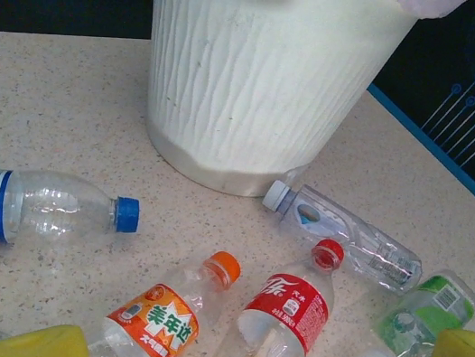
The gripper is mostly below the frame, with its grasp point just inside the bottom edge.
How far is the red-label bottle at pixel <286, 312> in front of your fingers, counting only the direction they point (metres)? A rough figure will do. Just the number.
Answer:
0.14
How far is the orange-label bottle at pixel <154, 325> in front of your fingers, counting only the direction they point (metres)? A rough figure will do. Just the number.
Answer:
0.10
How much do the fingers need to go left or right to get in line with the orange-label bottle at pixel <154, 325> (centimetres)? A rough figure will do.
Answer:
left: 7
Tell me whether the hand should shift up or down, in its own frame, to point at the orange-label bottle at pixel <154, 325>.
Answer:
down
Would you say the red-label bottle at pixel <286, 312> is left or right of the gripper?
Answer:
right
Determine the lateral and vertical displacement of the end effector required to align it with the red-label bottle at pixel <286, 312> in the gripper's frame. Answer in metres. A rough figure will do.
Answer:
right: 0.02, then down: 0.11
